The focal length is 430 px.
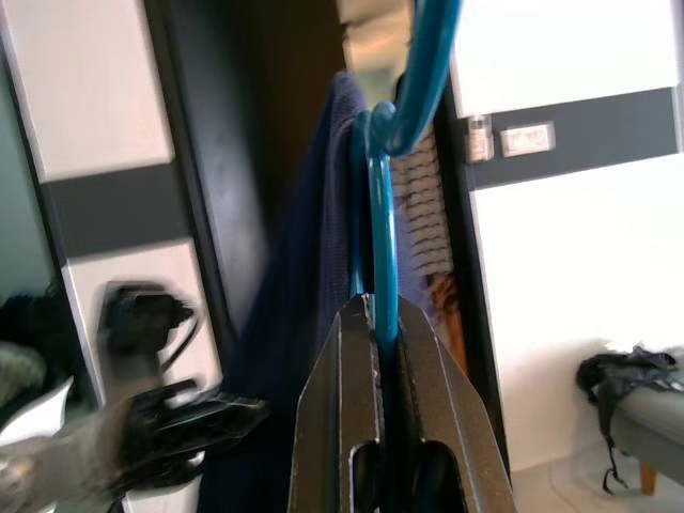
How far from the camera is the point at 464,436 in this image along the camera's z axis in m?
0.064

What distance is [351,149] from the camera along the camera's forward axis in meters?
0.115

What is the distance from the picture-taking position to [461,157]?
1.245 meters

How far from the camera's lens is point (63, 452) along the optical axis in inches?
11.51

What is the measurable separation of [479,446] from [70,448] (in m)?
0.323

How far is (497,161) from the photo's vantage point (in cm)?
125.9

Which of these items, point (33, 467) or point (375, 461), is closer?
point (375, 461)

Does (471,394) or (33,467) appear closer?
(471,394)

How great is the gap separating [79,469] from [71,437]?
2.3cm

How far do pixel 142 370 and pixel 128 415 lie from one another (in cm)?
3.1

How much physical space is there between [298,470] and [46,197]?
4.033 ft

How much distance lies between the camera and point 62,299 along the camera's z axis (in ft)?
3.481

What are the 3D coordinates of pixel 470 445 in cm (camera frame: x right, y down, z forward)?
(1.9, 2.9, 6.3)

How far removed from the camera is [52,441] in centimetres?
30.0

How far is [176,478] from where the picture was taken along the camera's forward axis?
0.271m

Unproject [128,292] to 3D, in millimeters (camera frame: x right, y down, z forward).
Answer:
(-149, 29, 301)

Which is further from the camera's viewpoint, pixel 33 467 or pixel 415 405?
pixel 33 467

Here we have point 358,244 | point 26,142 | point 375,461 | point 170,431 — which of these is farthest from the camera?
point 26,142

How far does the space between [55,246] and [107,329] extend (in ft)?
3.085

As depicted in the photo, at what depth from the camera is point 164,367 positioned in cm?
31.3

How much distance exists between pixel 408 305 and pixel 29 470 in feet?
1.119

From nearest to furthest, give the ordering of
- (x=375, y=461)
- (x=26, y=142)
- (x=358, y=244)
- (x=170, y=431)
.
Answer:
(x=375, y=461), (x=358, y=244), (x=170, y=431), (x=26, y=142)

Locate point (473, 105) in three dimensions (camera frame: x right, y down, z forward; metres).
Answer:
(0.374, -0.413, 1.220)
